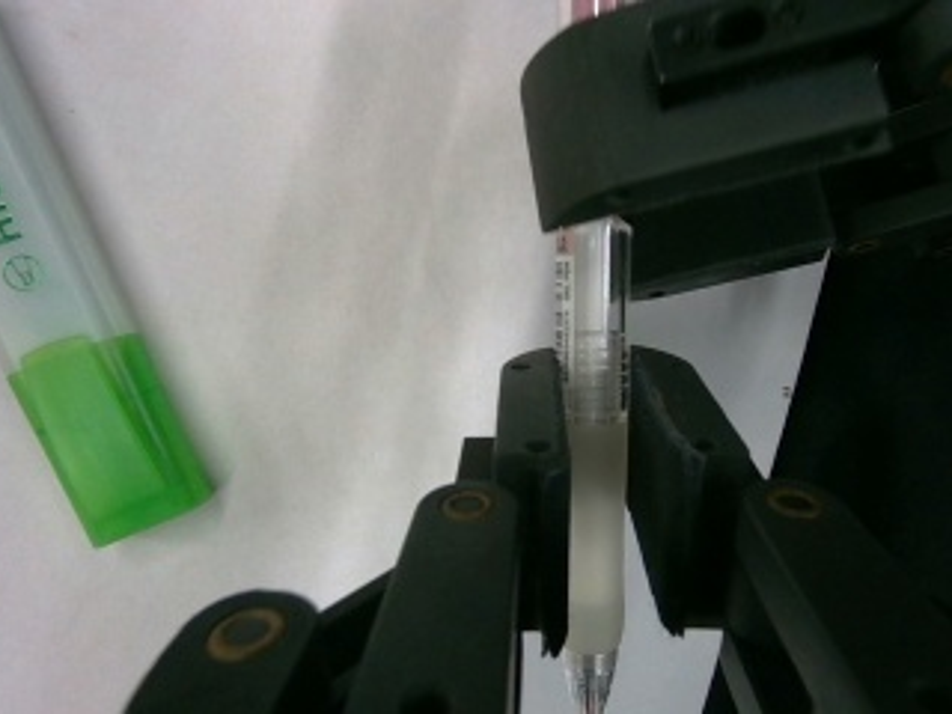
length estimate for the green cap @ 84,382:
4.1 cm
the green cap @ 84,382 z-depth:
12.9 cm
